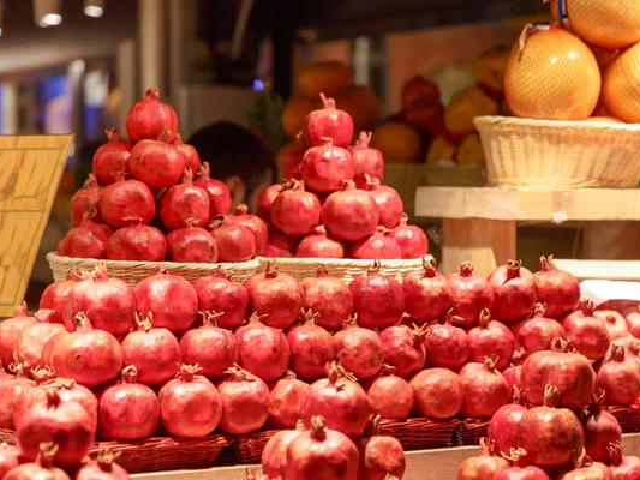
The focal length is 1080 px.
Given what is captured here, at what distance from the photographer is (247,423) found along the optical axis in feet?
7.58

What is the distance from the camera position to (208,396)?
2.26 meters

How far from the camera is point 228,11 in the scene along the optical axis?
6.31 metres

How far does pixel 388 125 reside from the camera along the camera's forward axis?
4701mm

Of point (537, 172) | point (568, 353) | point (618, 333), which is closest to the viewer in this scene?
point (568, 353)

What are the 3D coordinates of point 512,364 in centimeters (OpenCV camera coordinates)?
(47, 31, 267)

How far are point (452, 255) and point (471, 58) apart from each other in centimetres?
241

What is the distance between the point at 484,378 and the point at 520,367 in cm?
13

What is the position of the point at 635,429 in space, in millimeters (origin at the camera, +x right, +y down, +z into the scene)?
(785, 470, 2686)

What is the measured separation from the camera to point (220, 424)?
233 cm

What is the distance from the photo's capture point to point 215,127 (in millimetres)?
4829

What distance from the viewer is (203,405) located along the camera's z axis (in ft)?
7.38

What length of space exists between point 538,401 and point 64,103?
462cm

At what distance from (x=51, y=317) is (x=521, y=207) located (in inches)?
62.5

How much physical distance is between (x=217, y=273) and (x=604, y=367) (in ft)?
3.18

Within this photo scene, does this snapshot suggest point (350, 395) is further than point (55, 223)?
No

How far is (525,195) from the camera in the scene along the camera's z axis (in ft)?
11.2

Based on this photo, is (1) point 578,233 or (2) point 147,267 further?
(1) point 578,233

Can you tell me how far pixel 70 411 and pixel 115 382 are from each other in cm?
46

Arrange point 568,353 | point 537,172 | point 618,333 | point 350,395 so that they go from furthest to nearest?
point 537,172 → point 618,333 → point 568,353 → point 350,395

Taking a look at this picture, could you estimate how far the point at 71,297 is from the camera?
2.30m

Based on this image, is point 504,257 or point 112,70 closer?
point 504,257

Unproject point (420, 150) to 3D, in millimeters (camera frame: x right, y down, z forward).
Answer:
(436, -387, 4671)
